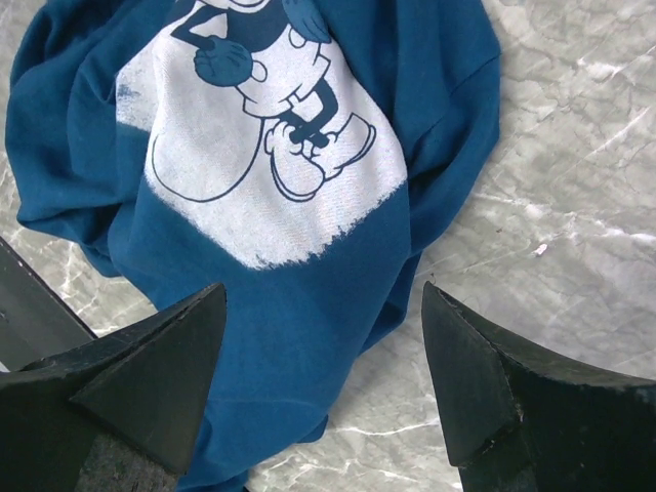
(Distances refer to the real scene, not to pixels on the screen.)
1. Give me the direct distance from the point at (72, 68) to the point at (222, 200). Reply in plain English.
The Euclidean distance from the point at (72, 68) to the point at (222, 200) measures 142 mm.
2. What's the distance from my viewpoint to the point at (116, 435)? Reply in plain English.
From the viewpoint of this photo, the point at (116, 435) is 77 mm away.
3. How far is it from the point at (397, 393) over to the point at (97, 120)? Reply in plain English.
A string stretched from the point at (397, 393) to the point at (97, 120) would measure 232 mm.
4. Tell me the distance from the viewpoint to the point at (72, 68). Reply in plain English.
The distance from the camera to the point at (72, 68) comes out to 222 mm.
